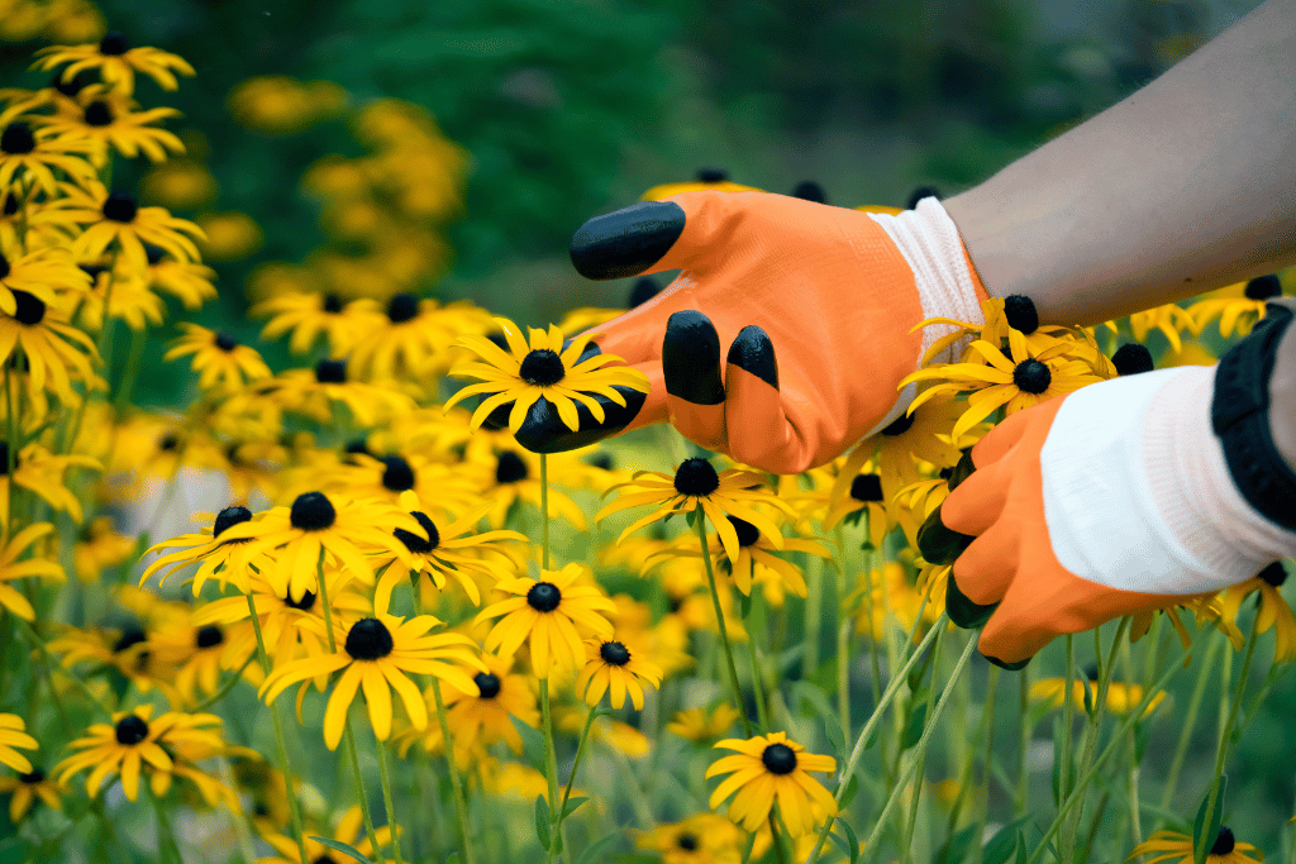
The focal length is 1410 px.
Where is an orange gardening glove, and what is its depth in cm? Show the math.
Location: (775, 316)
Edges: (600, 332), (981, 297)
Span in pixels = √((981 − 600)² + (332 − 297)²) = 383 px
Real span ≈ 16.9 cm
Distance from the camera = focal length × real span ÷ span in pixels = 1410 × 16.9 ÷ 383 = 62.2 cm
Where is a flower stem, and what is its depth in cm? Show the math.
Location: (722, 626)
Edges: (699, 504), (748, 738)
Span in pixels = √((748 − 699)² + (738 − 504)²) = 239 px
Real span ≈ 9.1 cm
Distance from the camera = focal length × real span ÷ span in pixels = 1410 × 9.1 ÷ 239 = 53.7 cm
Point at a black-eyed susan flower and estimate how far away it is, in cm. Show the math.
Location: (382, 669)
Edges: (261, 693), (476, 652)
Span in pixels = √((476 − 261)² + (693 − 652)²) = 219 px
Real span ≈ 7.5 cm
Distance from the camera = focal length × real span ÷ span in pixels = 1410 × 7.5 ÷ 219 = 48.3 cm
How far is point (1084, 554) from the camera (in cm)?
47.1
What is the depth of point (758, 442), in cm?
55.0
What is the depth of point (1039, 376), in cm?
53.5
